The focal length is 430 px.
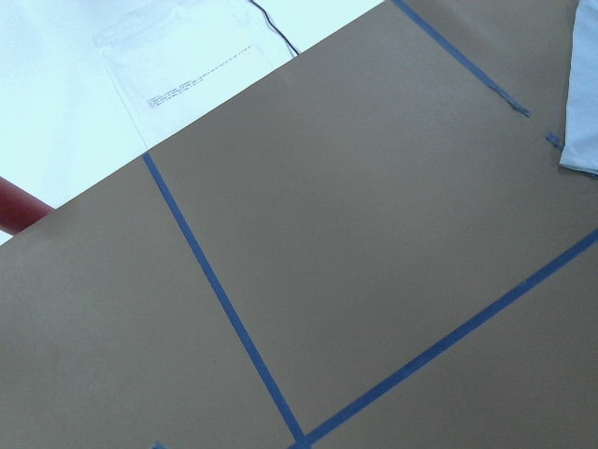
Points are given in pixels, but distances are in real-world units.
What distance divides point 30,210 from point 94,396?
10.86 inches

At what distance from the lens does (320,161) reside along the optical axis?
547 mm

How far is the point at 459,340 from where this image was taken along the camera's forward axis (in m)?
0.43

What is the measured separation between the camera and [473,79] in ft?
1.83

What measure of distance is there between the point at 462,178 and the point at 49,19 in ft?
3.04

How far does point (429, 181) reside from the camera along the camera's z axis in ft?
1.67

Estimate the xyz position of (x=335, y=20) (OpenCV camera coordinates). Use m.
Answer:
(0.066, -0.376, 0.790)

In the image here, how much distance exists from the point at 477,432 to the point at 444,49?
468 mm

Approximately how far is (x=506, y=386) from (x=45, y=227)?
0.58m

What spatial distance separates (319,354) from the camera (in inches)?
17.69

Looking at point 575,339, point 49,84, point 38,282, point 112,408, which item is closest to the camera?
point 575,339

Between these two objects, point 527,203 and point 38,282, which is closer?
point 527,203

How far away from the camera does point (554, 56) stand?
1.799 ft

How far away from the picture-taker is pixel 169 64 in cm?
81.3

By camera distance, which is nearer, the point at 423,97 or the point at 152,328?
the point at 152,328

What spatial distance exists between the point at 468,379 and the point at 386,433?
0.09 meters

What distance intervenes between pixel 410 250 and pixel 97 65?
71.6 cm

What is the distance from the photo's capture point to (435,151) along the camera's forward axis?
1.718 ft

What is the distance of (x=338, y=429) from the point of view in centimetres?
41.8

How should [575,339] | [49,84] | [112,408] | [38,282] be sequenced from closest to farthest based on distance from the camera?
[575,339]
[112,408]
[38,282]
[49,84]

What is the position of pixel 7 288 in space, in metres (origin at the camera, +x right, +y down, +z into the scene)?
(-0.370, 0.078, 0.550)

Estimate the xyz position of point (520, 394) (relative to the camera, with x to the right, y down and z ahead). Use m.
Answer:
(0.206, 0.155, 0.403)
